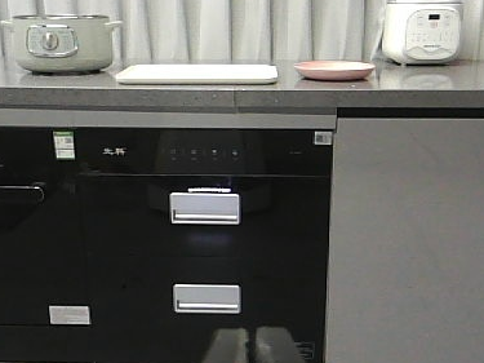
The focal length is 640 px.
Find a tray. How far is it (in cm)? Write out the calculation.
Location: (198, 74)
Opposite edges: (116, 74), (278, 74)
Apparent size = 278 − 116 = 162 px
Physical size ≈ 38.1 cm
Depth = focal length × physical size / apparent size = 640 × 38.1 / 162 = 150.5 cm
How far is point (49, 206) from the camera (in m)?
1.502
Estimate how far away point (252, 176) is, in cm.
146.0
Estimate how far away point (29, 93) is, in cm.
141.1
